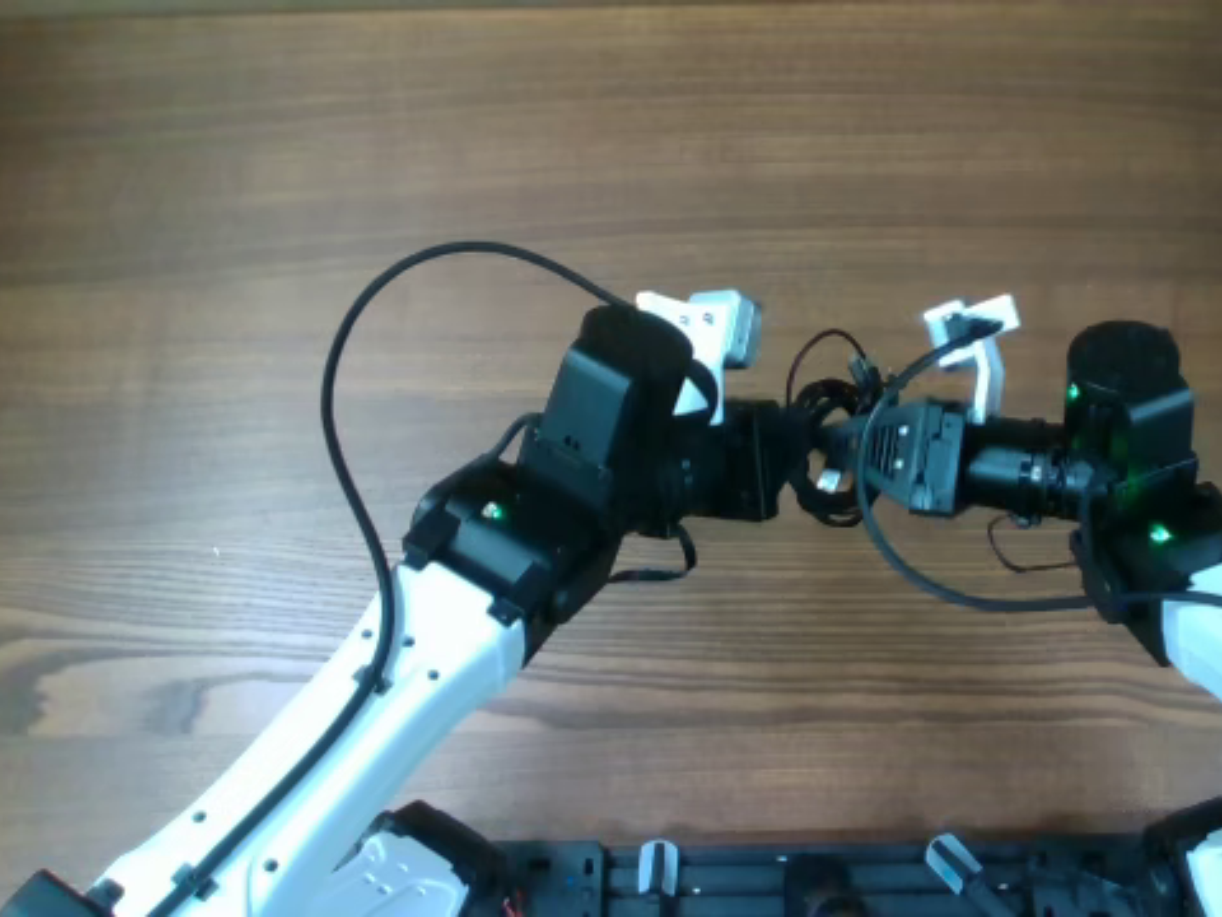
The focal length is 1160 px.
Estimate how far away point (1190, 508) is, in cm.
65.2
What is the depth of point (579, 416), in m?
0.55
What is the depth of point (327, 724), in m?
0.46
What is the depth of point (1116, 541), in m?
0.62
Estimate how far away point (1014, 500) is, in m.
0.68
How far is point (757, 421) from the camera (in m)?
0.63
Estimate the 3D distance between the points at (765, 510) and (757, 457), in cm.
3.0
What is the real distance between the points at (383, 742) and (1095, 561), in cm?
37.4
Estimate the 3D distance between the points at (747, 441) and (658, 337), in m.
0.10
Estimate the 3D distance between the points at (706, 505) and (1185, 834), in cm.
34.3
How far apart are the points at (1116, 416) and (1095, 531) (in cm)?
7.0
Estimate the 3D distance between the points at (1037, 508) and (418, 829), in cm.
41.1
